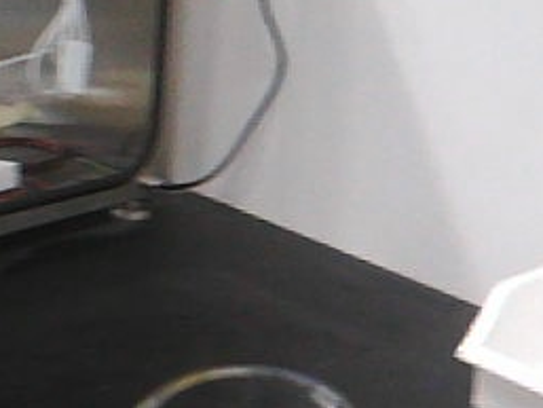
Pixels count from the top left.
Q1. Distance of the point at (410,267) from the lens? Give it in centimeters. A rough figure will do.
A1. Looks like 123 cm.

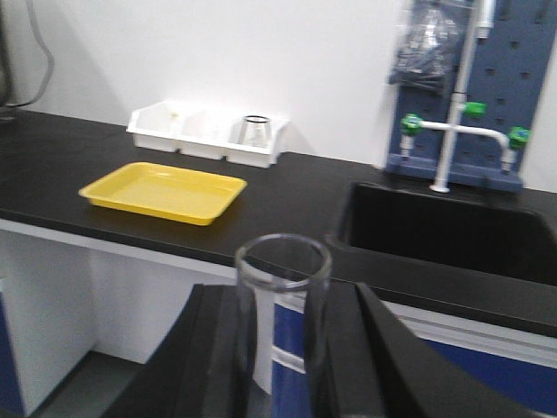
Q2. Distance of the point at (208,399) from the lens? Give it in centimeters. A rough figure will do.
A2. Looks like 8 cm.

